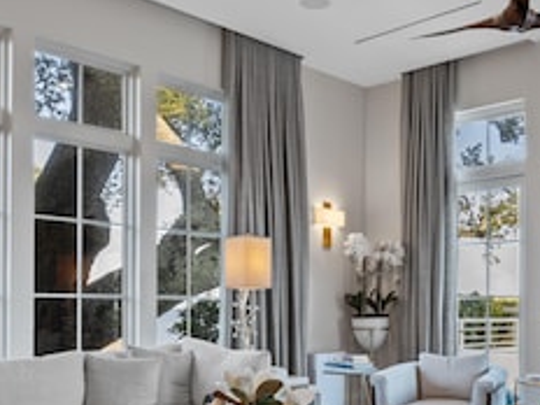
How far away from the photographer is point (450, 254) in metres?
6.50

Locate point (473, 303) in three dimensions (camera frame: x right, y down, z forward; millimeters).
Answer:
(1778, 898, 6445)

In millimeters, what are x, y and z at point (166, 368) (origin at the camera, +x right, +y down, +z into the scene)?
(-642, 1040, 4544)

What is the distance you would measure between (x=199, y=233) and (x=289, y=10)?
1810mm

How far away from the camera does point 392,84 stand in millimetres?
7335

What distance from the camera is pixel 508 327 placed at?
20.3 ft

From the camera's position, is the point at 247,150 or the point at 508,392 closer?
the point at 508,392

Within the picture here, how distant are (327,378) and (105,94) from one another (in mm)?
2973

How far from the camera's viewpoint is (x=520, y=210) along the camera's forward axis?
245 inches

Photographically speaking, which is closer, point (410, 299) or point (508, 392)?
point (508, 392)

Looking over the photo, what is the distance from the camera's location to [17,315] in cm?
471

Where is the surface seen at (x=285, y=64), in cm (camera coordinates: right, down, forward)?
(13, -116, 664)

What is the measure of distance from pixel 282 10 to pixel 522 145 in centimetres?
230

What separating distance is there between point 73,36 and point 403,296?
11.8 feet

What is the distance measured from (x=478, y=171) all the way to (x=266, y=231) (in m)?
1.93

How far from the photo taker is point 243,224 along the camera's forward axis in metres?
6.00

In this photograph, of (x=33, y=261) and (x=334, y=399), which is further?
(x=334, y=399)

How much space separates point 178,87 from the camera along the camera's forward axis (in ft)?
19.5

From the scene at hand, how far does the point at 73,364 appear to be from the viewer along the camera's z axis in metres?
4.14

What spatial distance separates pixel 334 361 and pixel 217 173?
183 centimetres

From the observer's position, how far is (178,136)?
5936 mm
